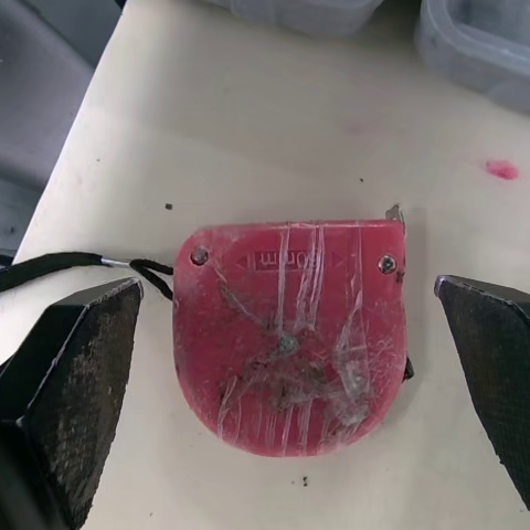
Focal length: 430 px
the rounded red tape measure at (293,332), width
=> 2.1 in
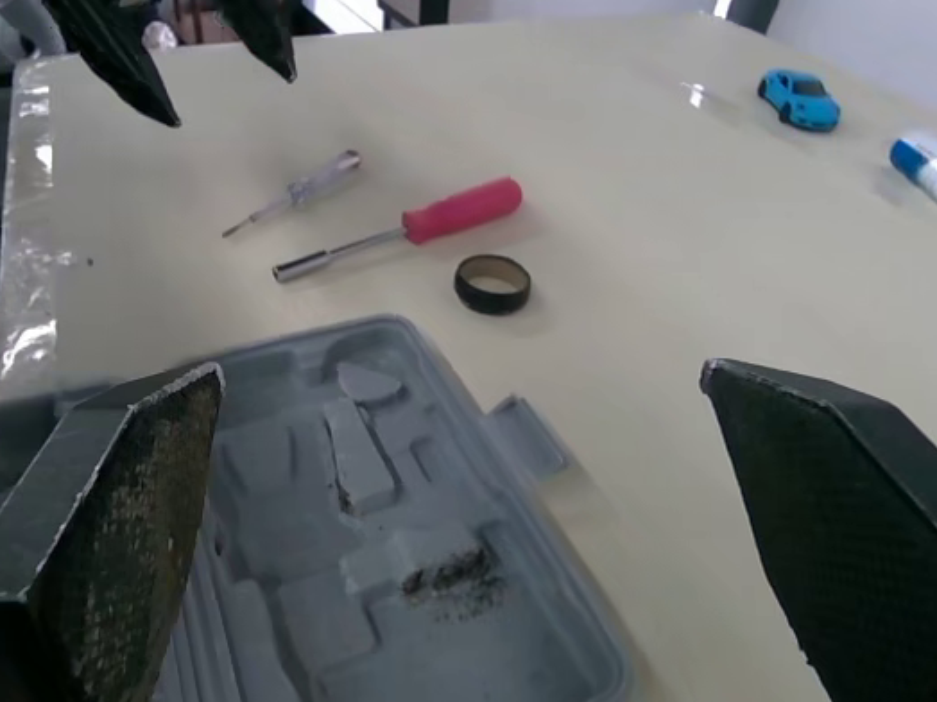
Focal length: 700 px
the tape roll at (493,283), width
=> 1.7 in
